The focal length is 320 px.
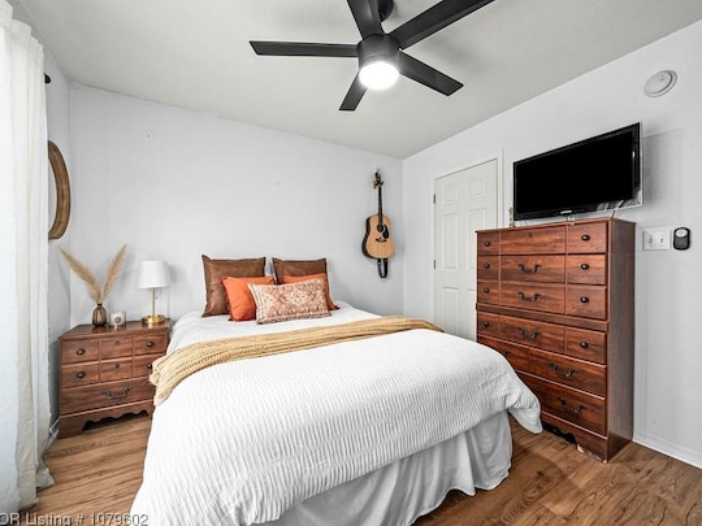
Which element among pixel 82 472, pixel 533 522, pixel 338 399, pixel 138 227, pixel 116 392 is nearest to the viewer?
pixel 338 399

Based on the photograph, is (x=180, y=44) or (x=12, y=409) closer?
(x=12, y=409)

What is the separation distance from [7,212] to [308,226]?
229 cm

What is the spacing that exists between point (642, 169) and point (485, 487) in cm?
209

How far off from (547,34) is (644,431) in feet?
8.20

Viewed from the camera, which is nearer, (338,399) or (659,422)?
(338,399)

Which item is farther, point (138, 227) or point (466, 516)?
point (138, 227)

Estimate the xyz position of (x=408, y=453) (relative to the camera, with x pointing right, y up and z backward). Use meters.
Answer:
(0.23, -0.76, -1.29)

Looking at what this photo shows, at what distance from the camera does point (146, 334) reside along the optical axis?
7.79 feet

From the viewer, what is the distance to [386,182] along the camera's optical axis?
399 cm

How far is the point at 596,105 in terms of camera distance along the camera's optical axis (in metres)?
2.18

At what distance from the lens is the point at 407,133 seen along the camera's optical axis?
3279 millimetres

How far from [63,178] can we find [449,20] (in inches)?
107

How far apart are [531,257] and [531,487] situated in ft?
4.38

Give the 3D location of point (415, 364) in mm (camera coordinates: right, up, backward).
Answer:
(292, -454, -1441)

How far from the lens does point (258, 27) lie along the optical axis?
182cm

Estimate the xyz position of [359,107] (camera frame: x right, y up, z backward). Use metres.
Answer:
(0.08, 1.34, -2.72)

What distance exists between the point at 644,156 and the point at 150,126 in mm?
3701

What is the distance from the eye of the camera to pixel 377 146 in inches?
144

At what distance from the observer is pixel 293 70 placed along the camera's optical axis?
223 cm

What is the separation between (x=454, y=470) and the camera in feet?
5.08

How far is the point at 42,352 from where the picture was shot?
5.89ft

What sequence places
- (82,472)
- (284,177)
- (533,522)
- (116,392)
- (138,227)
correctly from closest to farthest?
(533,522), (82,472), (116,392), (138,227), (284,177)
